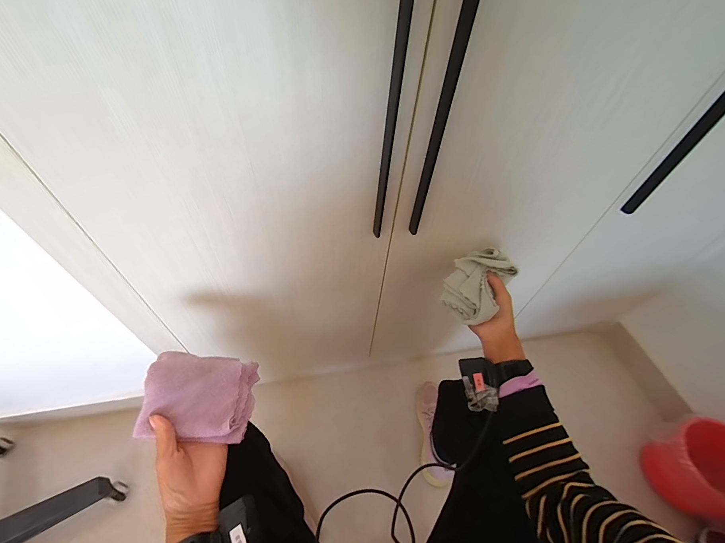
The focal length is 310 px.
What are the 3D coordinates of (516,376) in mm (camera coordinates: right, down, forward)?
(218, 149, 434)

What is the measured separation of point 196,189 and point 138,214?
0.286 feet

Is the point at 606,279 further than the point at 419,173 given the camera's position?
Yes

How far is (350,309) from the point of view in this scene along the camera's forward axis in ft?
2.224

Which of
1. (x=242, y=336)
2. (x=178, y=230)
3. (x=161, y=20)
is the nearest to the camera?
(x=161, y=20)

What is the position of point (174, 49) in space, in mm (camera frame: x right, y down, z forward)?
(-167, -197, 271)

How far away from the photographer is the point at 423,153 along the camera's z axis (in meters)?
0.409

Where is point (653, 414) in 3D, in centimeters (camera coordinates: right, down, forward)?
(99.5, 49.0, 104.8)

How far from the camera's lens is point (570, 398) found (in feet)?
4.038

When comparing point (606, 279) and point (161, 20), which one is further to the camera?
point (606, 279)

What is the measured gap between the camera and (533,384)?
429mm

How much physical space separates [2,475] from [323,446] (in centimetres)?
78.1

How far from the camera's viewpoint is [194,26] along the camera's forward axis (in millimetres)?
263

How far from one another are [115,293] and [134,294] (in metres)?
0.026

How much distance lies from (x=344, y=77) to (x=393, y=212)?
0.206 meters

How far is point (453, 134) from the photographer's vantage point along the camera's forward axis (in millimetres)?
421

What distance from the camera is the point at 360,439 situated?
0.967 meters

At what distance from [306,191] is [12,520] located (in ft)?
2.948

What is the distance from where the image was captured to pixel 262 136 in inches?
13.68

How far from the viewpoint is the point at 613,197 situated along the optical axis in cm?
70.6

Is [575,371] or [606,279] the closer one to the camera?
[606,279]

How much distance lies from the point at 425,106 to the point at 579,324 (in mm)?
1171

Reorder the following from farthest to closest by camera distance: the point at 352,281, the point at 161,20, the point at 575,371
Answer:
the point at 575,371
the point at 352,281
the point at 161,20
